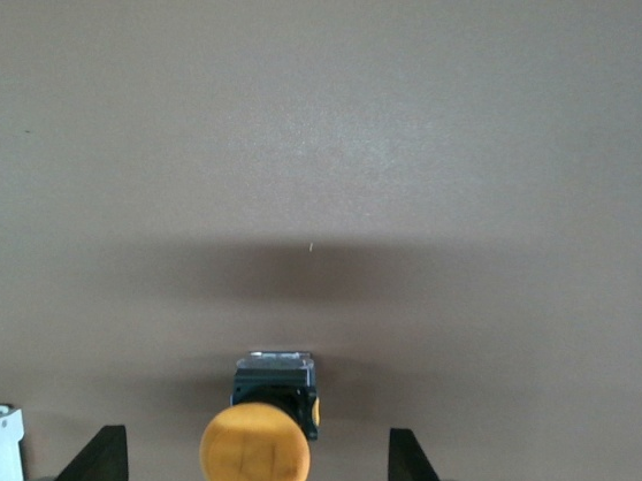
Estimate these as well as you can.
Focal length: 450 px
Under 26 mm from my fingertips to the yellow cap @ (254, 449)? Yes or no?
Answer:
Yes.
